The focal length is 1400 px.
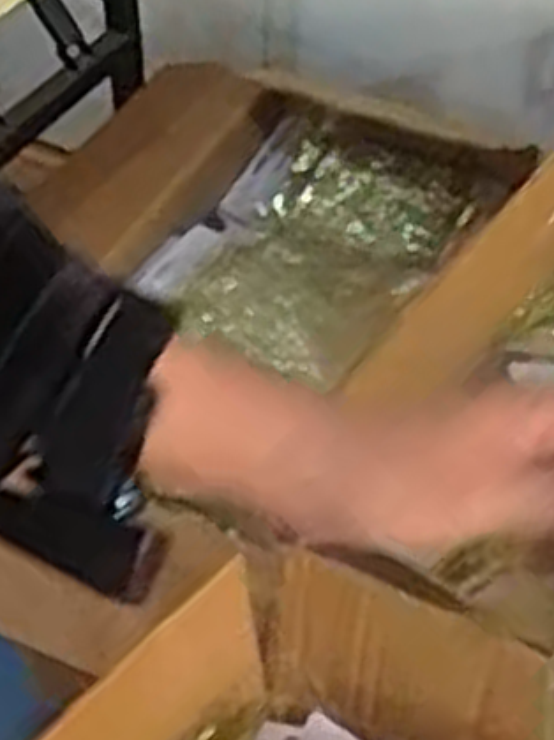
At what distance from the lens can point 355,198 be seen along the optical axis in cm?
162.1

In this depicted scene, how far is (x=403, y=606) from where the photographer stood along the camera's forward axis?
3.235ft

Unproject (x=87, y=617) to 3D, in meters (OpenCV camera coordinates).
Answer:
(-0.160, 0.209, 1.194)

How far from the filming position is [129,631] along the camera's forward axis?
117.5 centimetres

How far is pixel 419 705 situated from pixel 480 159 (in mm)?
775

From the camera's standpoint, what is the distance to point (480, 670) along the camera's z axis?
3.168 feet

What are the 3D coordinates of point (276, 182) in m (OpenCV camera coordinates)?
(-0.001, -0.217, 1.632)

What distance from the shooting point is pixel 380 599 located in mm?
996

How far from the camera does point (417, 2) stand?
5.731ft

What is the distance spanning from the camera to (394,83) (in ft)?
5.888

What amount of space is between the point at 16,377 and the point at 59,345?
1.7 cm

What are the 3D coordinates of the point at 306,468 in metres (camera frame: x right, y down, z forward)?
(0.010, 0.033, 0.472)

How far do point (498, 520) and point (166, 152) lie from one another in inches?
49.12

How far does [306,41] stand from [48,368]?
1448 millimetres

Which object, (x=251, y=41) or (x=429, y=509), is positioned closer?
(x=429, y=509)

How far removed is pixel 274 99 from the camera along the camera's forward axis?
1.652 metres

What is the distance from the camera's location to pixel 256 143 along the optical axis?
64.78 inches

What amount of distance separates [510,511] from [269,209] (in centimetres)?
118.3

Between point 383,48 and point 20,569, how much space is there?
89.4 centimetres
